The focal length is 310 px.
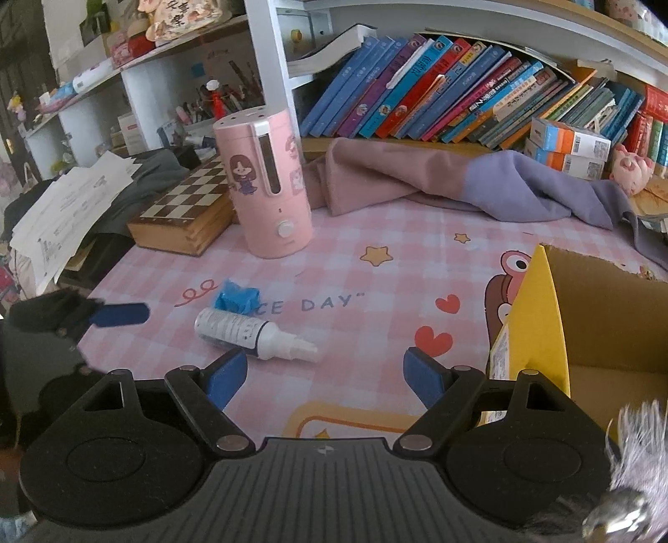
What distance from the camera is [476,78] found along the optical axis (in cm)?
38.2

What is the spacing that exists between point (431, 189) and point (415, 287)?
157mm

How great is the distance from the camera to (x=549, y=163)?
0.37 m

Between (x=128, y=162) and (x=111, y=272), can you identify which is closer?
(x=111, y=272)

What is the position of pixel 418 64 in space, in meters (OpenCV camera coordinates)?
(0.153, -0.343, 0.398)

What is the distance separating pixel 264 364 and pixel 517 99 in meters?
0.54

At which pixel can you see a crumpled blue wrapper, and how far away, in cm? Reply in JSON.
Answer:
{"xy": [236, 299], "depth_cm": 29.1}

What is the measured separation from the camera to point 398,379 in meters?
0.23

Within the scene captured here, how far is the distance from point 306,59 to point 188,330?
42.7 cm

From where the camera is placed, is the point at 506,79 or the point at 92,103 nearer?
the point at 506,79

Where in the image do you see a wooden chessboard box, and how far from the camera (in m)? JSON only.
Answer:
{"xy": [188, 213], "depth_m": 0.381}

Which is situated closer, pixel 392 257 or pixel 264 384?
pixel 264 384

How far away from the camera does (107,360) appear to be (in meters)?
0.28

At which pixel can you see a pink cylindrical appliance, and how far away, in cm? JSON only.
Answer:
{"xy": [267, 184], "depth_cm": 29.6}

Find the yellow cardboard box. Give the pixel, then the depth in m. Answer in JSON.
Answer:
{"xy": [555, 318], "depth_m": 0.116}

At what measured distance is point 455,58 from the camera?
14.64 inches

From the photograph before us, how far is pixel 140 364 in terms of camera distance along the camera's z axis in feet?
0.90

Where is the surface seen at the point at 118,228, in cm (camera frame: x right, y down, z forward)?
(-34.3, -8.3, 43.5)

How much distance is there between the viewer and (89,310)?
1.132ft

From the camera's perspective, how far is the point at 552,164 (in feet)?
1.22

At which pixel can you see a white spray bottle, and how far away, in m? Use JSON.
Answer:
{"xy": [251, 334], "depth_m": 0.248}

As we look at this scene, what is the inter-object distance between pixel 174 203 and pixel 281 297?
0.793ft
